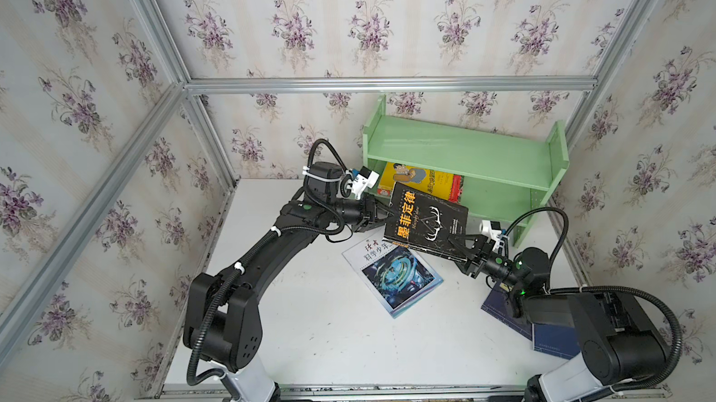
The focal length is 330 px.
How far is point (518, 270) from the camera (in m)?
0.712
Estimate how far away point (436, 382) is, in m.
0.797
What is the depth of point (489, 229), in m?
0.828
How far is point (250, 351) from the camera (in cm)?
49.0
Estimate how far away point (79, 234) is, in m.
0.597
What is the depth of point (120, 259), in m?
0.746
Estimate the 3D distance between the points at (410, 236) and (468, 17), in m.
0.621
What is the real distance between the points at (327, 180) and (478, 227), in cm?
43.3
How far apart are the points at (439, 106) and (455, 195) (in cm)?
31.8
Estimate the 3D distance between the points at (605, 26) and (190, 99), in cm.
117.2
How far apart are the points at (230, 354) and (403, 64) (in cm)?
87.5
